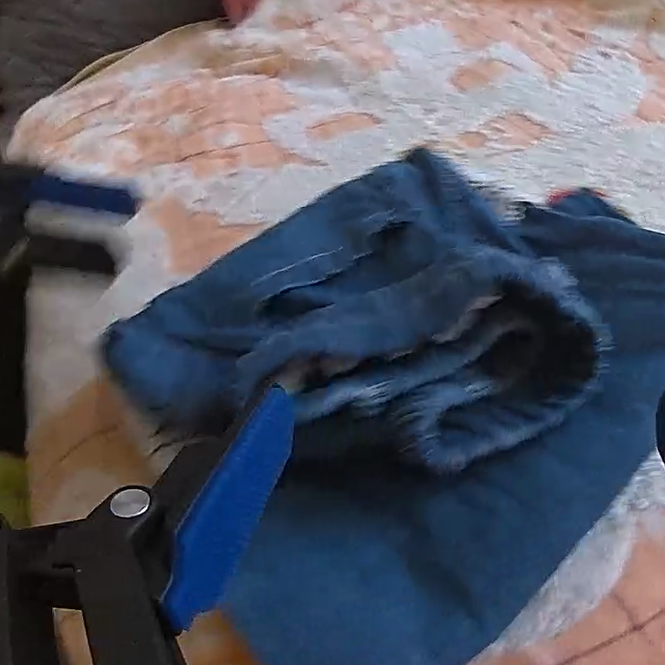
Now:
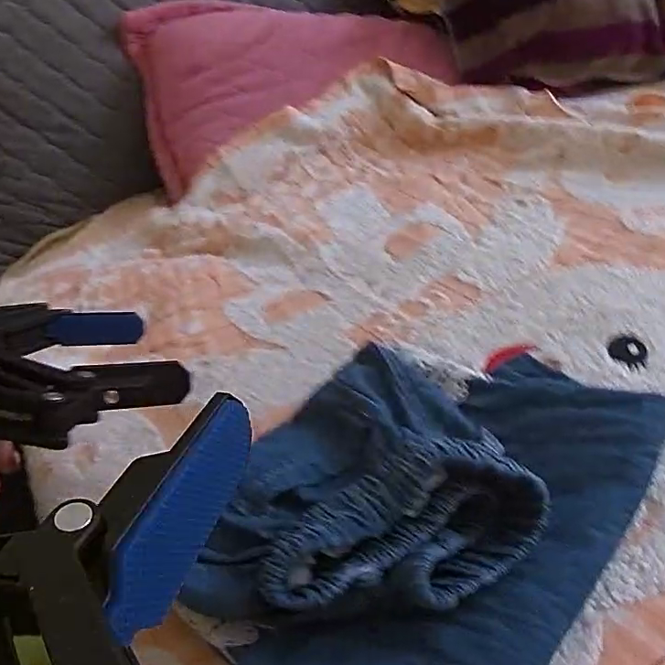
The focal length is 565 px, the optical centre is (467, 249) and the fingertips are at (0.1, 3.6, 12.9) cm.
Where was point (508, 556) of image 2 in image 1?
[538, 418]
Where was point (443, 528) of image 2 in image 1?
[471, 364]
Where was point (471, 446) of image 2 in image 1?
[531, 269]
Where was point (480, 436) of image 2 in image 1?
[542, 262]
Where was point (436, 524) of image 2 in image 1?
[466, 357]
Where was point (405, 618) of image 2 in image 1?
[392, 478]
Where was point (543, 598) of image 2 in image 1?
[567, 482]
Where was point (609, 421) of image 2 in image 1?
out of view
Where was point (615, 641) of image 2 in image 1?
[643, 556]
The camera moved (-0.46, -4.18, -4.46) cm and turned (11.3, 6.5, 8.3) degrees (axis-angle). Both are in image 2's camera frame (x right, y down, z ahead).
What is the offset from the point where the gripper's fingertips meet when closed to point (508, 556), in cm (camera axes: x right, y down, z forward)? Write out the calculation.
In image 1: (538, 418)
Lens distortion: too large to triangulate
Depth by eye ≈ 20.8 cm
Right of the camera ≈ 1.7 cm
Down from the camera ≈ 12.7 cm
Offset = (right, down, depth) − fingertips = (1.7, 12.7, 20.8) − (0.1, 3.6, 12.9) = (1.6, 9.1, 7.9) cm
Is that point where the fingertips would close? no
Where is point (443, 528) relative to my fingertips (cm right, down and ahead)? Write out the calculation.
In image 1: (471, 364)
Lens distortion: too large to triangulate
Depth by eye ≈ 21.2 cm
Right of the camera ≈ -1.0 cm
Down from the camera ≈ 11.5 cm
Offset = (right, down, depth) − fingertips = (-1.0, 11.5, 21.2) − (0.1, 3.6, 12.9) = (-1.1, 7.9, 8.3) cm
Is that point where the fingertips would close? no
